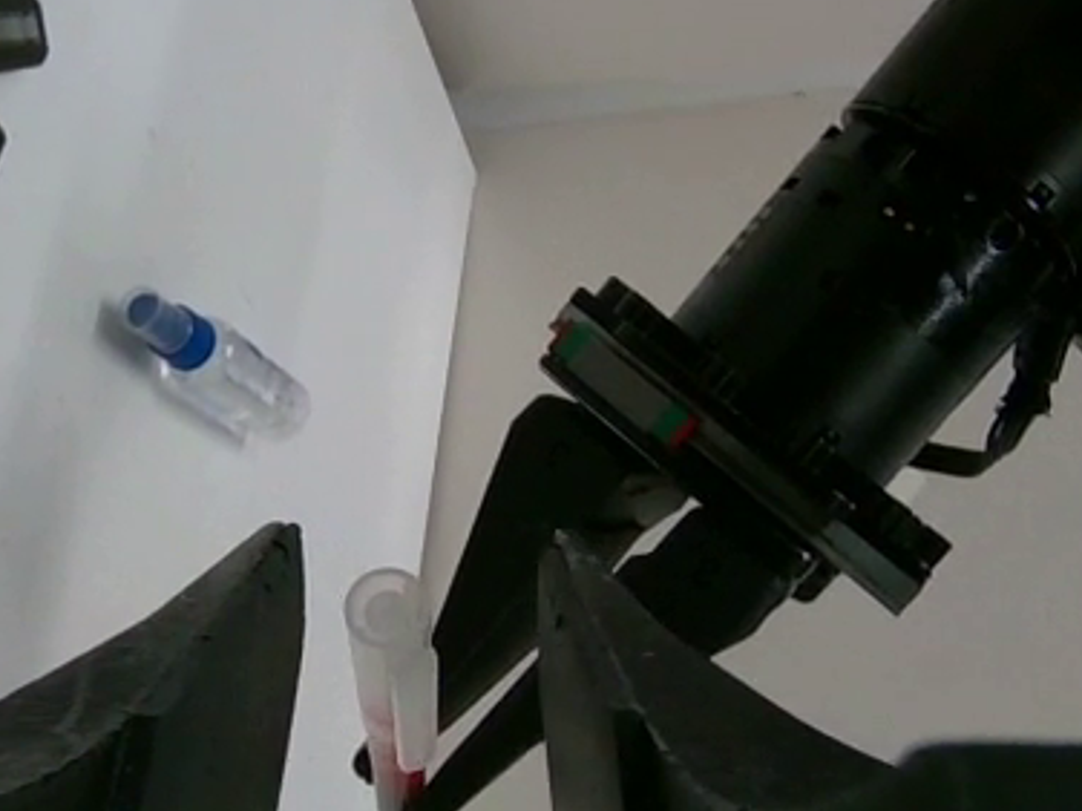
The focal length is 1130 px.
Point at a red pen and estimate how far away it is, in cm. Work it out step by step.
Position in the image: (392, 731)
Edges: (364, 726), (435, 715)
Apparent span = √((435 − 364)² + (726 − 715)²) = 72 px
Actual span ≈ 1.2 cm
Depth = focal length × actual span / apparent span = 1130 × 1.2 / 72 = 18.8 cm
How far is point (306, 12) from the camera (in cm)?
59.3
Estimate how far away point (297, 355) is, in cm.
58.8
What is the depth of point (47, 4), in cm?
38.2
